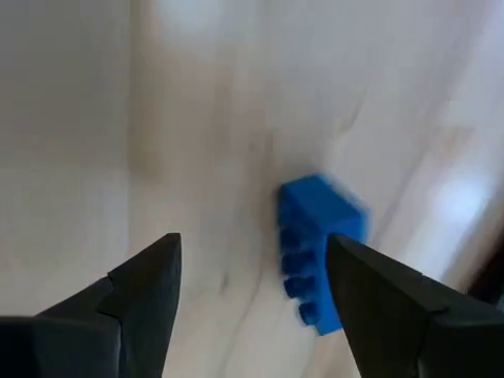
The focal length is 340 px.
Gripper-frame vertical error to the blue block seen at (320, 211), in centimeters?
Up: 0.5 centimeters.
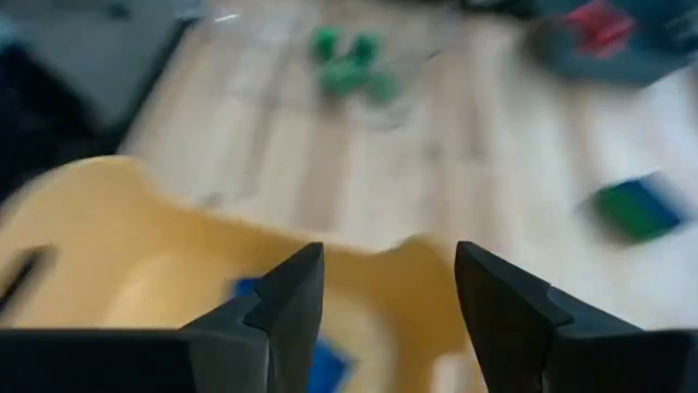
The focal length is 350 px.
Gripper-frame vertical error to the blue block seen at (331, 364), in centimeters?
Down: 15.4 centimeters.
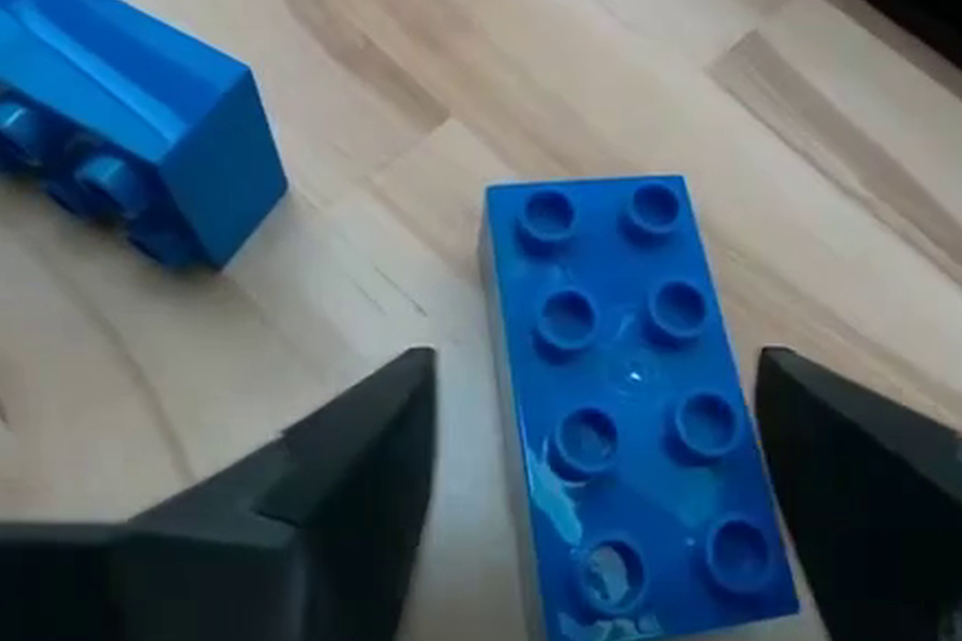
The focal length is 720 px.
Gripper-frame vertical error to the blue block seen at (82, 98), in centimeters?
Up: 4.3 centimeters.
